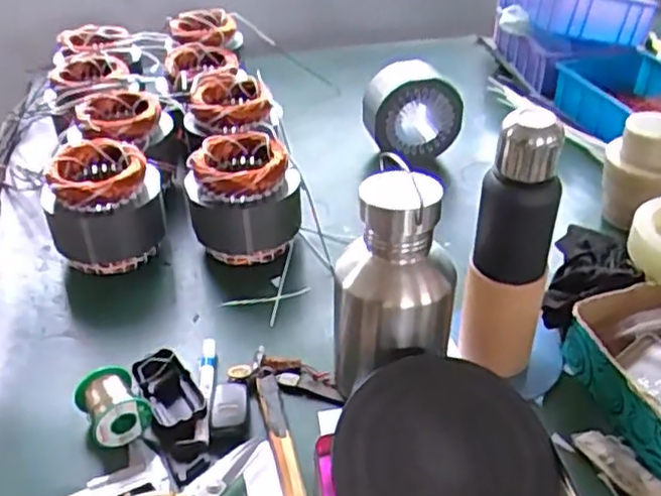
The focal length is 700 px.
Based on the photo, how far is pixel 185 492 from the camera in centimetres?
66.0

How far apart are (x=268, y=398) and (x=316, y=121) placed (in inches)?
30.82

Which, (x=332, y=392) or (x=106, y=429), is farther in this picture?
(x=332, y=392)

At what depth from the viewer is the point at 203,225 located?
935 mm

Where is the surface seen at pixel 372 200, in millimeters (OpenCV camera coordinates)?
(40, -45, 669)

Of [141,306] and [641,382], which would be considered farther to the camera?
[141,306]

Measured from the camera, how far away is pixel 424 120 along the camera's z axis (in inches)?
46.21

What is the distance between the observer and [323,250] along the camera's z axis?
1010 millimetres

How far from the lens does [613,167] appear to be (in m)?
1.01

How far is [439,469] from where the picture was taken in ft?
2.04

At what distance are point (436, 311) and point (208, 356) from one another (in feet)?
0.93

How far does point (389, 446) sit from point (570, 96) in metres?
0.93

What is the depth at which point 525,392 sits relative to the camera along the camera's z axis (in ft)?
2.59

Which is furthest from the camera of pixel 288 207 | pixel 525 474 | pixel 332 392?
pixel 288 207

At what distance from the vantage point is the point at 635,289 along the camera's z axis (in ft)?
2.65

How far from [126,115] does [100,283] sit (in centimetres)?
31.4

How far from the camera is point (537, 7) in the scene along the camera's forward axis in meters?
1.39

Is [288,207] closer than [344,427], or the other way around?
[344,427]

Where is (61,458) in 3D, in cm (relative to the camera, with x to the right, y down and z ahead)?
(-27.8, 21.7, 72.9)

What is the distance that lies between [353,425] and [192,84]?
71.0 cm

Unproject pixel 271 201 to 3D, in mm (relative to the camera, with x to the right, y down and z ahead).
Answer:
(-78, -62, 934)

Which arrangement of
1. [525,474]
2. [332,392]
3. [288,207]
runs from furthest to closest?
[288,207], [332,392], [525,474]

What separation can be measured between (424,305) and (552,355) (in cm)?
23.4
